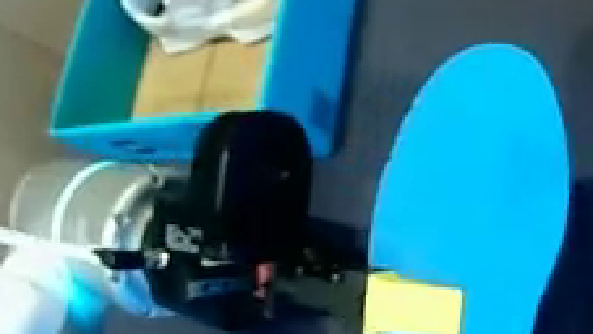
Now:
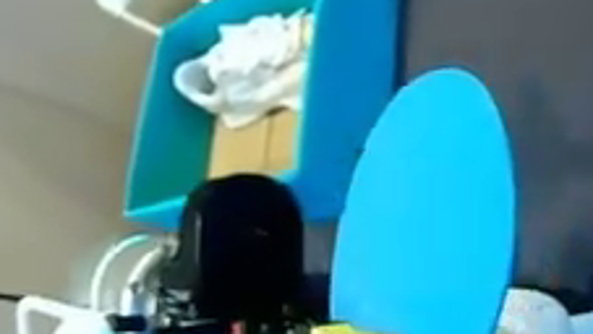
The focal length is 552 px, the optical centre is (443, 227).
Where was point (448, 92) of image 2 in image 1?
[508, 66]
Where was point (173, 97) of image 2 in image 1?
[115, 15]
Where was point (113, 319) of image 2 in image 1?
[107, 254]
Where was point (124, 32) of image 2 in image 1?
out of view
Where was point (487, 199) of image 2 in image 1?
[543, 172]
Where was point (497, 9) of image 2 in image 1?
out of view
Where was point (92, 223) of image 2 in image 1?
out of view
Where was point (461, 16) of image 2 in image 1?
out of view
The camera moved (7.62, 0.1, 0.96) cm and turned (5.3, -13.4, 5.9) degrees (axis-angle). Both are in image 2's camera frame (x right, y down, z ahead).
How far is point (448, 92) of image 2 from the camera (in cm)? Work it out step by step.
Match in image 1: (508, 66)
Lens distortion: small
Corrected for the turn = (508, 66) rotated by (-5.3, 13.4, -5.9) degrees = (627, 101)
Disparity in x = 627 - 448 = 179 px
Pixels from centre = 627 - 443 = 184 px
Depth = (focal length × move right - pixels from centre × move ahead) / disparity = (552 × 7.62 - 184 × 0.96) / 179 = (4206.24 - 176.64) / 179 = 4029.6 / 179 = 22.5 cm
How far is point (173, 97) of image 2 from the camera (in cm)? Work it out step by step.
Match in image 1: (115, 15)
Lens distortion: too large to triangulate
Depth by eye ≈ 75.5 cm
